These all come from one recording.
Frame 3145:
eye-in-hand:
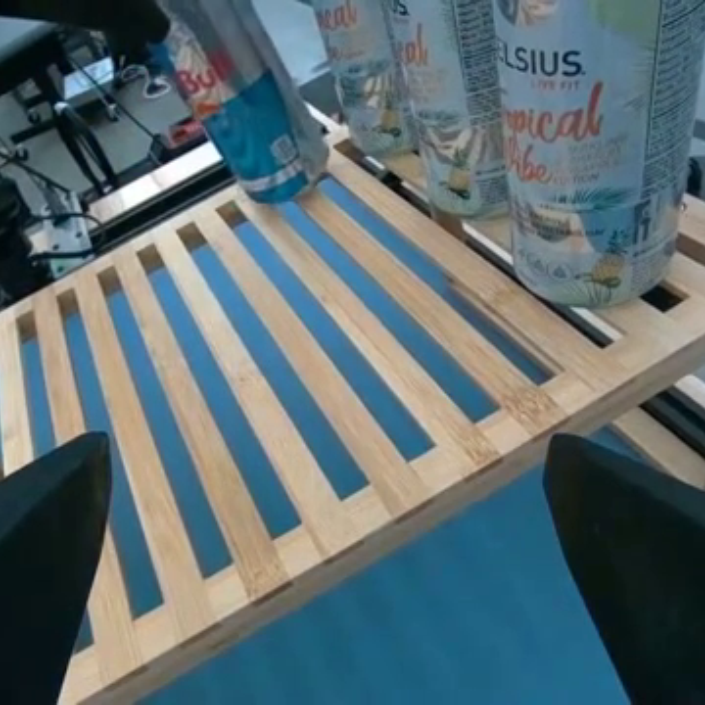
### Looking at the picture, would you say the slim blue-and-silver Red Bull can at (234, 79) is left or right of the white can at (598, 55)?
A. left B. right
A.

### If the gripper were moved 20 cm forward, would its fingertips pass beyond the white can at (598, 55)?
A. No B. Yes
B.

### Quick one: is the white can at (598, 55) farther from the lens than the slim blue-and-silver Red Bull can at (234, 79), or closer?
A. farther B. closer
B.

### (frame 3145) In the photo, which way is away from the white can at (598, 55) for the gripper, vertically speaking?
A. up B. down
B.

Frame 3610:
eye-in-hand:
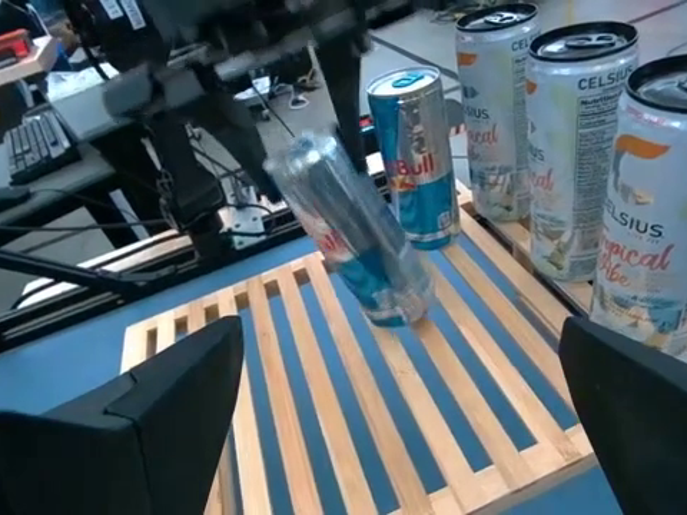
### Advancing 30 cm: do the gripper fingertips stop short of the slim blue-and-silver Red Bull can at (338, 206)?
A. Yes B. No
B.

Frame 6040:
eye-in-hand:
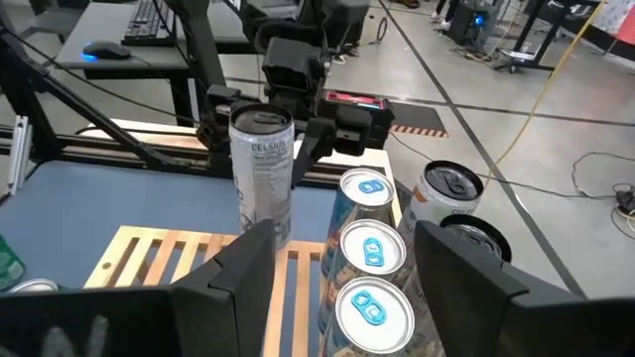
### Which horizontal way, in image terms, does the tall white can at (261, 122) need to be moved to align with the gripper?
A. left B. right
B.

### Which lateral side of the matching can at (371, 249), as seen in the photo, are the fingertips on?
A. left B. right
A.

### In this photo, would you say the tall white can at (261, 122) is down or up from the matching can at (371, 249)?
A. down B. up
B.

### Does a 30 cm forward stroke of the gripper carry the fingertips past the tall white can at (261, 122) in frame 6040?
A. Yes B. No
A.

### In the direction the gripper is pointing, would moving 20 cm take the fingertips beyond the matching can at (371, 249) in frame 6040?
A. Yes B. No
A.

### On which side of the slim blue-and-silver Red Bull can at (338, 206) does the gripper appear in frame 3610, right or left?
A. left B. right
B.

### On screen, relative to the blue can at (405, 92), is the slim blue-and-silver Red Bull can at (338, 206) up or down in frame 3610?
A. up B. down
B.

